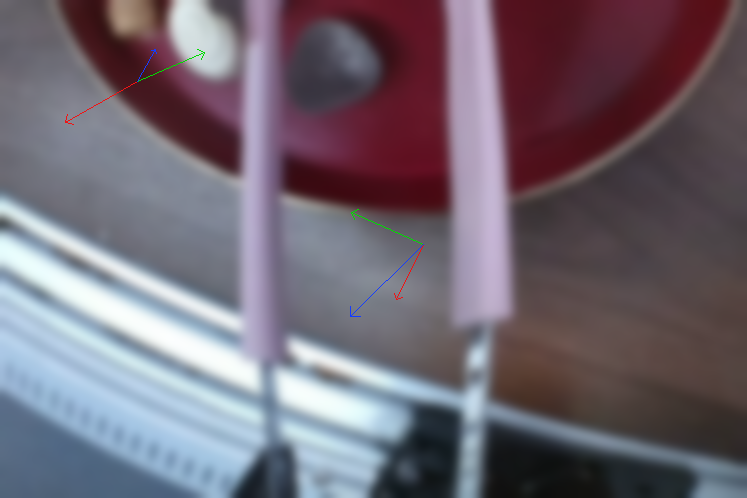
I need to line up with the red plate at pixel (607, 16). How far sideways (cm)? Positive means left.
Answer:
-9.6
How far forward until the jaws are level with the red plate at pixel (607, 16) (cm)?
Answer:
12.9
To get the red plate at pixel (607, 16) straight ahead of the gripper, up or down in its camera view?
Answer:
up
